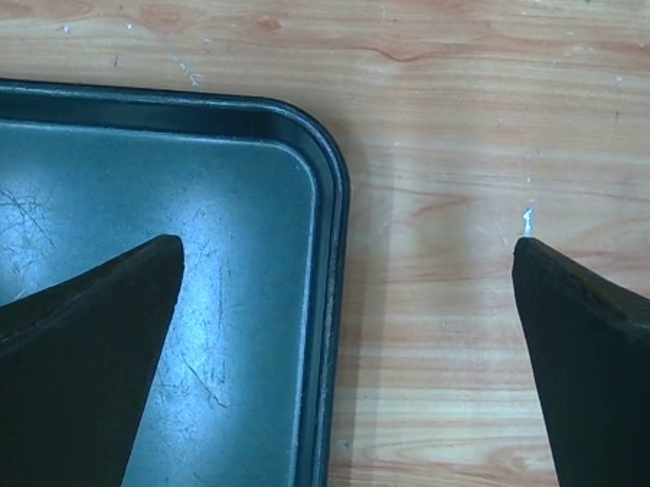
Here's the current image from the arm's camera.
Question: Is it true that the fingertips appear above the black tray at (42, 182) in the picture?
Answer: No.

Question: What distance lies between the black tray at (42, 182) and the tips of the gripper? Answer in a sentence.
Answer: The Euclidean distance from the gripper fingertips to the black tray at (42, 182) is 17.2 centimeters.

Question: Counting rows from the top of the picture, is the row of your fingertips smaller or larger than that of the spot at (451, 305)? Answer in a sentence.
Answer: The row number is smaller for the fingertips.

